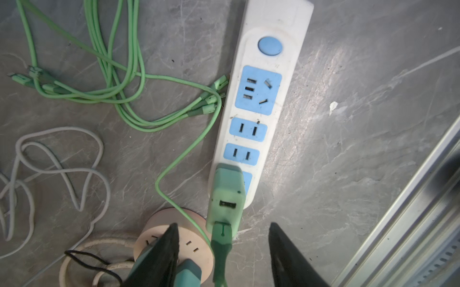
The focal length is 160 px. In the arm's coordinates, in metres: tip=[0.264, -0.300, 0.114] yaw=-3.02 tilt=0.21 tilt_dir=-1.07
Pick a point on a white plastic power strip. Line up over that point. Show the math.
White plastic power strip: pixel (275, 20)
Spot straight below the gripper: (225, 201)
Offset right in the image: about 0.035 m
Offset up in the image: about 0.126 m
Image right, in the arm's axes = (cos(yaw), sin(yaw)) = (cos(-3.02), sin(-3.02)) = (-0.993, -0.121)
Image up, in the arm's axes = (-sin(yaw), cos(yaw)) = (0.121, -0.993)
Move = offset right * image right + offset up * image up = 0.035 * (-0.993, -0.121) + 0.126 * (0.121, -0.993) = (-0.020, -0.129) m
New position = tip + move = (0.264, -0.300) + (-0.020, -0.129) = (0.244, -0.429) m
Distance to move = sqrt((-0.020)^2 + (-0.129)^2) = 0.131 m
Already lined up (within 0.02 m)? 0.131 >= 0.02, so no
